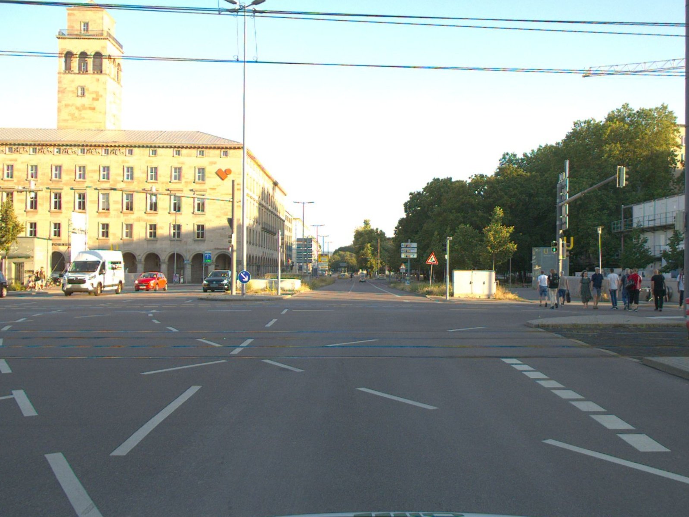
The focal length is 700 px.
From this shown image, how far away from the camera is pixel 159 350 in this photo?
12380mm

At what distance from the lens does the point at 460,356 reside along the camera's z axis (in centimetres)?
1146

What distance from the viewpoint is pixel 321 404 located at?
747 centimetres

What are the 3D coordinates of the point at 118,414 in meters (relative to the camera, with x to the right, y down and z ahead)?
(-2.23, 1.47, 6.96)

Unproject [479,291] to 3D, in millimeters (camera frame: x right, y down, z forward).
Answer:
(8830, 2040, 45383)

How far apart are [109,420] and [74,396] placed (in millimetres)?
1479

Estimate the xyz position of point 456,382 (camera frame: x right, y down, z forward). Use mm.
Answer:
(1452, 1529, 8980)

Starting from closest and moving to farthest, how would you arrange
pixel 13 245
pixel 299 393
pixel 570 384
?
pixel 299 393 → pixel 570 384 → pixel 13 245

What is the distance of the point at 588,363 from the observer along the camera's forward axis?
34.5 feet

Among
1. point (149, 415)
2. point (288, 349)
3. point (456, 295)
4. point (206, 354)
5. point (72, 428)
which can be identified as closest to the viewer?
point (72, 428)

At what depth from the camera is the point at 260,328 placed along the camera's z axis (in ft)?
55.8

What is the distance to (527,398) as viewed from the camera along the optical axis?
7.75 m

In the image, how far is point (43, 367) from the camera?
10.3 metres

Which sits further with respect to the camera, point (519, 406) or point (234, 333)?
point (234, 333)

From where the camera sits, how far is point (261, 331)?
16161 mm

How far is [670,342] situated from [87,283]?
35837mm

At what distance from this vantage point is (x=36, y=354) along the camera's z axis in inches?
461

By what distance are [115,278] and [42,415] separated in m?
40.0

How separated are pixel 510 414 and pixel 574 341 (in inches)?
288

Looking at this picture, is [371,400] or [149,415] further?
[371,400]

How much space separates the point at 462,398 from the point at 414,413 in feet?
3.21

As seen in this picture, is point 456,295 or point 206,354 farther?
point 456,295

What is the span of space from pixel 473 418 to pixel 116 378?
4942mm
